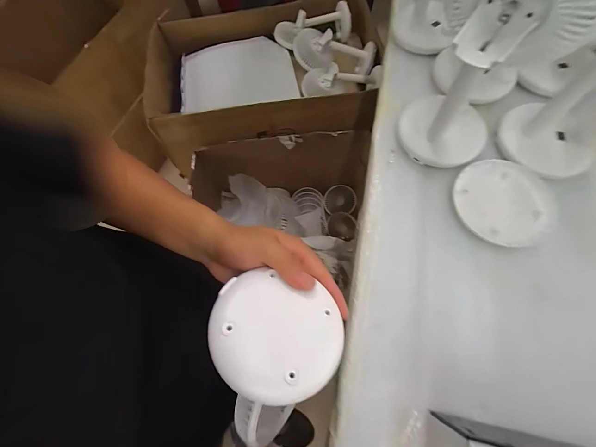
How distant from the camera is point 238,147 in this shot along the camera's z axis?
32.45 inches

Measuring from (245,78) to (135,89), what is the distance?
403mm

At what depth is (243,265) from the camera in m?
0.251

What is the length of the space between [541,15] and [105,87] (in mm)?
1254

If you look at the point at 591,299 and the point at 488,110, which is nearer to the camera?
the point at 591,299

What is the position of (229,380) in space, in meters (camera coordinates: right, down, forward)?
(-0.050, 0.113, 0.199)

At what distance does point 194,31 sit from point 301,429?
1275mm

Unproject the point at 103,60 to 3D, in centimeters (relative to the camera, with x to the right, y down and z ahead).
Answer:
(-70.0, -58.5, 99.1)

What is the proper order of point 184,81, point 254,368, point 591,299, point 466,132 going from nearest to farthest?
1. point 254,368
2. point 591,299
3. point 466,132
4. point 184,81

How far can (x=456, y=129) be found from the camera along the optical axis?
35.3cm

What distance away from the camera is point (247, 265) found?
250mm

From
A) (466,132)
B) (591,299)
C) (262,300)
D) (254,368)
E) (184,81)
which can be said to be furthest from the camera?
(184,81)

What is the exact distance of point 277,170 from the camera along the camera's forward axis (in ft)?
3.137

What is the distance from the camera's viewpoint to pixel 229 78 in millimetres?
977

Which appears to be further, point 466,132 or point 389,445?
point 466,132

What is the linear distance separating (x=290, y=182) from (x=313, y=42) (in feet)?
1.462

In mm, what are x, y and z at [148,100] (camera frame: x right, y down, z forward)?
(-551, -453, 1017)

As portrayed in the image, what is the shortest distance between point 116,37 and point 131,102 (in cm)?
20.5

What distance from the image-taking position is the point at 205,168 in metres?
0.895

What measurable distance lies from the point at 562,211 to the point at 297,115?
2.015ft

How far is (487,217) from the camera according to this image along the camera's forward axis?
0.326m

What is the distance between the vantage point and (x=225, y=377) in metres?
0.200

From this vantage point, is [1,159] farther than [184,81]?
No
